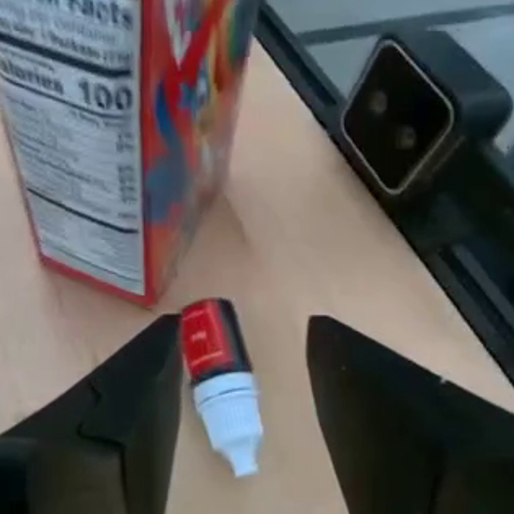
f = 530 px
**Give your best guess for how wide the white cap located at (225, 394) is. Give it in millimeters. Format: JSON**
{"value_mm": 15}

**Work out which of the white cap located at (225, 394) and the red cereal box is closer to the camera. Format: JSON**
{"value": "red cereal box"}

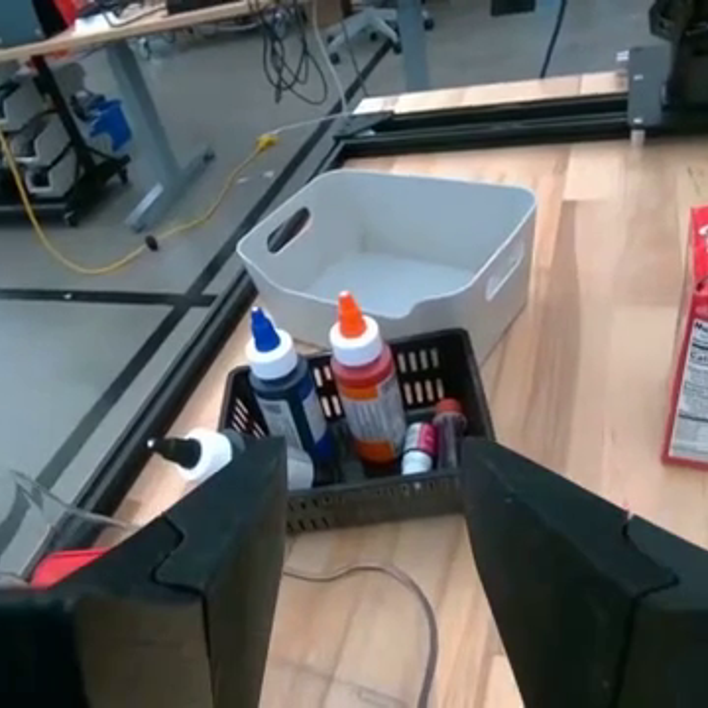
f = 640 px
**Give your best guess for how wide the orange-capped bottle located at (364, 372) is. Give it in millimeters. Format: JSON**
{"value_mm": 33}

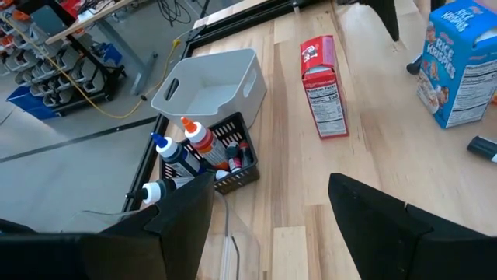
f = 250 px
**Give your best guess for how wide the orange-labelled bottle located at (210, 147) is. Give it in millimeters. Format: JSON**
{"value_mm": 34}

